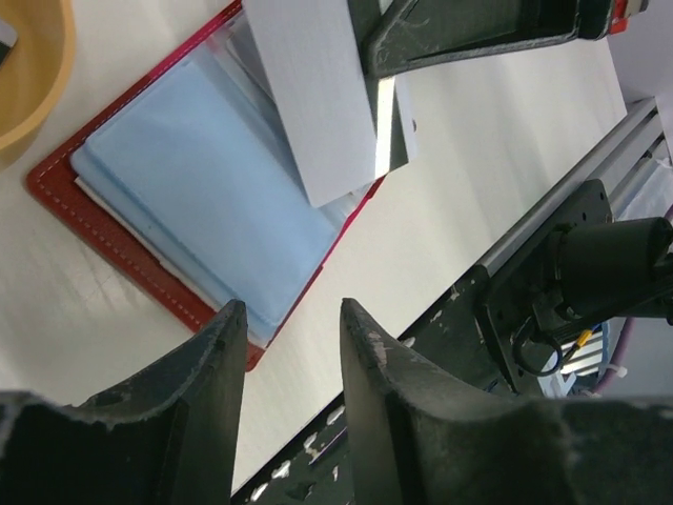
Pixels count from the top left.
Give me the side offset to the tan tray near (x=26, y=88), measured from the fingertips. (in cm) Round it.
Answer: 8 cm to the left
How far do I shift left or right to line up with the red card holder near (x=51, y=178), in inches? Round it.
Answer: 3 in to the left
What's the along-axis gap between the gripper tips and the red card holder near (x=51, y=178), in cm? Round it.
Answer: 3 cm
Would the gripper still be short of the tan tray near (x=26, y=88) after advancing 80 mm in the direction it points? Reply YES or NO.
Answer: NO
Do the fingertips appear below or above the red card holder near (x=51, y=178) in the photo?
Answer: below
